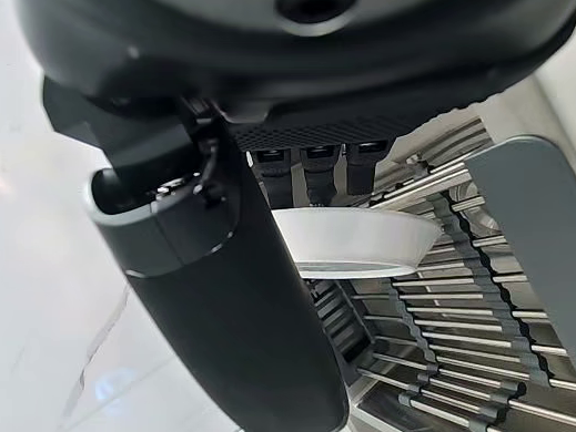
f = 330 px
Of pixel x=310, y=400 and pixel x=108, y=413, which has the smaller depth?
pixel x=310, y=400
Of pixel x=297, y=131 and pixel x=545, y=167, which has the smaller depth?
pixel x=297, y=131
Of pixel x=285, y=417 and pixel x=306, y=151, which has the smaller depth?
pixel x=285, y=417
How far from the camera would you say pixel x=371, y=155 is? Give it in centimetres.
12.5 cm
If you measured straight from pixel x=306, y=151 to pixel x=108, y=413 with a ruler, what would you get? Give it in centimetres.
45.6 cm
